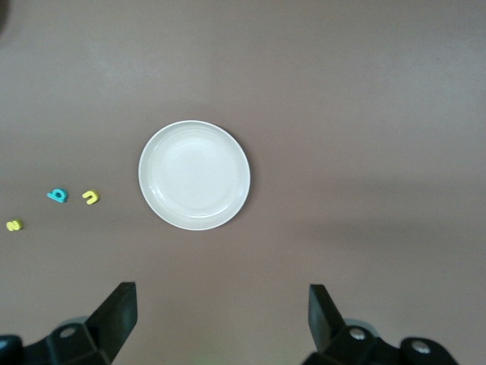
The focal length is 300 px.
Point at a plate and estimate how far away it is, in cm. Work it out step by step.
Pixel: (193, 167)
Edges: (138, 175), (250, 175)
Size in pixels = 250 − 138 = 112 px
Real size ≈ 20.0 cm
Depth = focal length × real size / size in pixels = 300 × 20.0 / 112 = 53.6 cm
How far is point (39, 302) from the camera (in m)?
0.630
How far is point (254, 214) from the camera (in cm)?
55.8
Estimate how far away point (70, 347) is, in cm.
9.8
